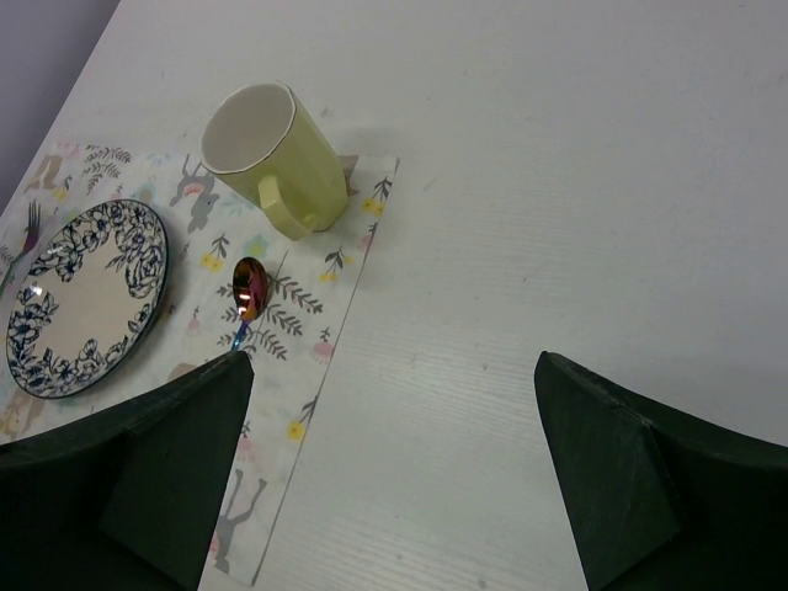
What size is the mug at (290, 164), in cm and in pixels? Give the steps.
Physical size ≈ 12.2 cm
Edges: (221, 105), (343, 210)
Size in pixels = √((343 - 221)² + (210 - 105)²) = 161 px
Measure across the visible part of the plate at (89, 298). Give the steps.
Physical size ≈ 21.4 cm
Edges: (26, 391), (149, 207)
Size in pixels = √((149 - 26)² + (391 - 207)²) = 221 px
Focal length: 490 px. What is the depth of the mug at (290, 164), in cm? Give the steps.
Depth = focal length × physical size / size in pixels = 490 × 12.2 / 161 = 37.1 cm
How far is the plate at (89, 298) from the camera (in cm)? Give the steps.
Depth = focal length × physical size / size in pixels = 490 × 21.4 / 221 = 47.4 cm
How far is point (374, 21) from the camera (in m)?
0.509
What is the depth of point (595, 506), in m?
0.103
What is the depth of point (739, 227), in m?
0.302
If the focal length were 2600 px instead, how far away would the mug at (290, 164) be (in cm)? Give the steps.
Depth = focal length × physical size / size in pixels = 2600 × 12.2 / 161 = 197.0 cm
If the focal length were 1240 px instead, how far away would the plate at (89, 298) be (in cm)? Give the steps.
Depth = focal length × physical size / size in pixels = 1240 × 21.4 / 221 = 120.1 cm
